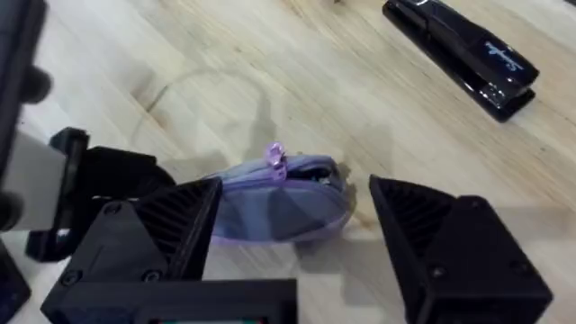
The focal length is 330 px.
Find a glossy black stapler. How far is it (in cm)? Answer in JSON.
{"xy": [463, 54], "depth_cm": 31.8}
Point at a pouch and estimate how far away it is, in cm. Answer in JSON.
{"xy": [280, 202], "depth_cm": 29.8}
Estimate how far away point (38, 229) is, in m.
0.221
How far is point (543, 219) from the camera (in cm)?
31.5
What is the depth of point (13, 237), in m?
0.478
